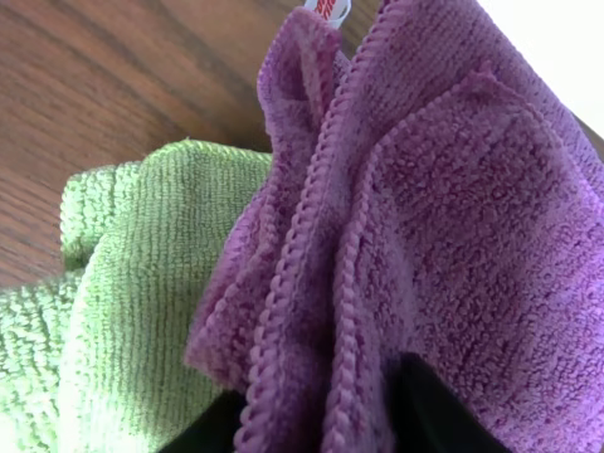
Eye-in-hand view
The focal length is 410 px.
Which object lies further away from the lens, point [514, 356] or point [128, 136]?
Point [128, 136]
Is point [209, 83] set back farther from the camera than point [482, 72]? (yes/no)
Yes
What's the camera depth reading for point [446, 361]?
10.4 cm
